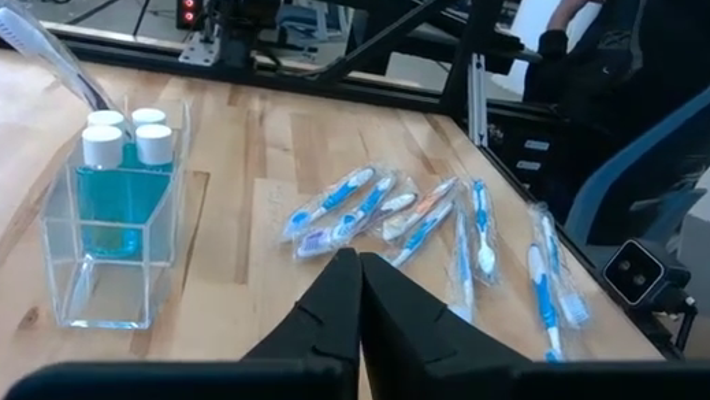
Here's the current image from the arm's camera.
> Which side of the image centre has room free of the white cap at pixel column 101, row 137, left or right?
Right
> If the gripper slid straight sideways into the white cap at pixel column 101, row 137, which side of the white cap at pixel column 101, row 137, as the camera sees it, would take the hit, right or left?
Right
